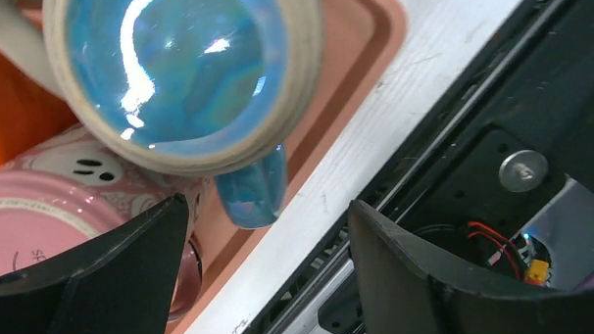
What's the lateral misalignment of the orange mug @ 13,115 relative to the jaws in m? No need to be exact.
Just about 0.11 m to the left.

The tray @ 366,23 is on the left or the right of the end effector?
Right, that's it.

Left/right offset of the blue mug @ 183,28 with respect to the end effector in m? No need to be exact.
It's 0.02 m to the left.

How far away along the pointing direction is the tray from the gripper fingertips in m? No need to be exact.
Still 0.11 m.

Is the orange mug @ 13,115 still farther away than 0.056 m along the line the tool tip is pointing?
no

